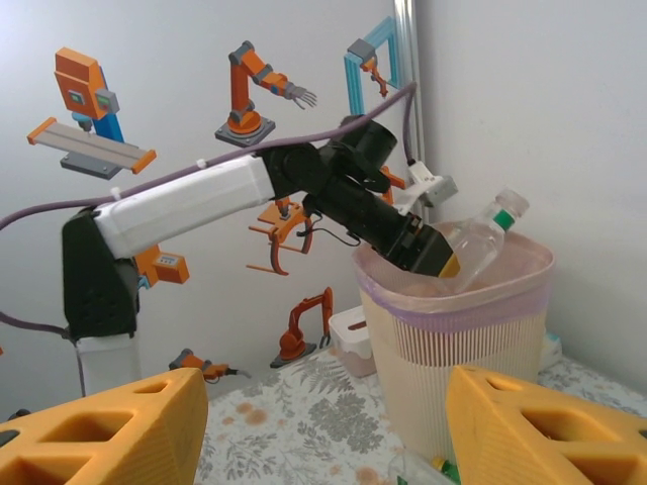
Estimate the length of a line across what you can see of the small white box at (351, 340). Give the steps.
True size ≈ 14.2 cm
Edge pixels: (344, 311), (360, 375)
Size in the image = √((360 − 344)² + (375 − 311)²) = 66 px
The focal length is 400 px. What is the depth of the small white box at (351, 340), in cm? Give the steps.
Distance from the camera = focal length × true size / size in the image = 400 × 14.2 / 66 = 86.1 cm
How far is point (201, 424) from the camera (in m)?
0.09
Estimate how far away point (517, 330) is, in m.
0.50
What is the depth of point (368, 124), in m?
0.48
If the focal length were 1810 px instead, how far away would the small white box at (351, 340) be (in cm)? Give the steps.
Distance from the camera = focal length × true size / size in the image = 1810 × 14.2 / 66 = 389.4 cm
